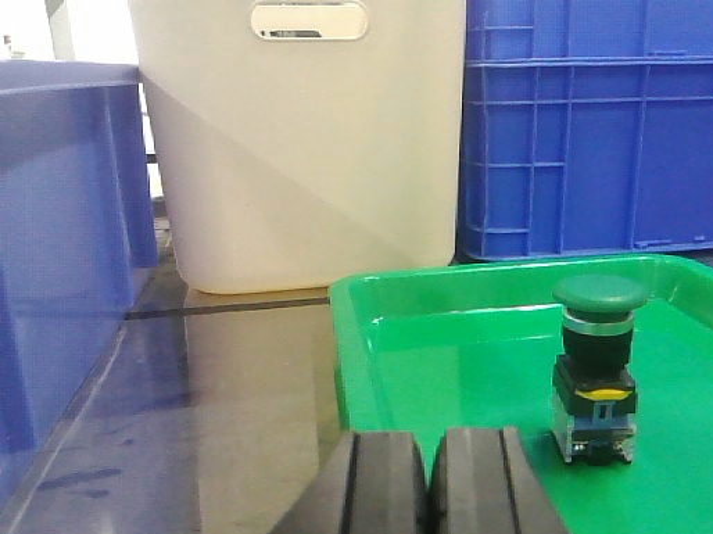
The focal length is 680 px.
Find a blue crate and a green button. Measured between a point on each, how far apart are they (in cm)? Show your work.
Blue crate: at (78, 248), depth ≈ 37.7 cm
Green button: at (587, 294), depth ≈ 27.3 cm
Gap in the image plane ≈ 25.6 cm
Depth gap = 37.7 - 27.3 = 10.4 cm
Total distance = sqrt(gap in the image plane^2 + depth gap^2) = sqrt(25.6^2 + 10.4^2) = 27.6 cm
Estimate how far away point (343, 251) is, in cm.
52.7
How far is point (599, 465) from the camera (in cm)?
29.4
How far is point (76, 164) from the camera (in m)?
0.38
